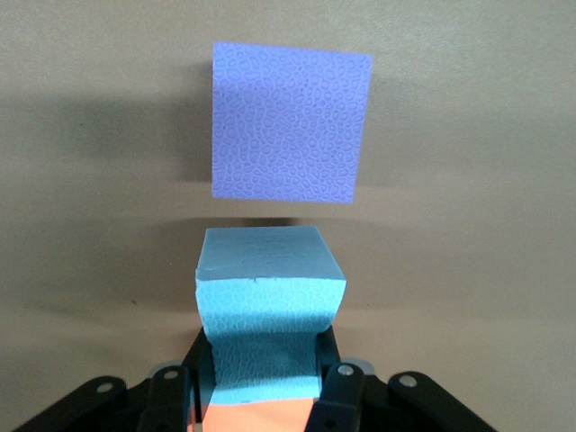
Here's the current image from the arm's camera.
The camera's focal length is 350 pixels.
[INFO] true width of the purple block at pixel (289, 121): 5.7 cm.
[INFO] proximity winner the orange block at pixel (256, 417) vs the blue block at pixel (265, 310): The blue block.
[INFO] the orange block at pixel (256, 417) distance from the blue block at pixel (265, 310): 9.8 cm.
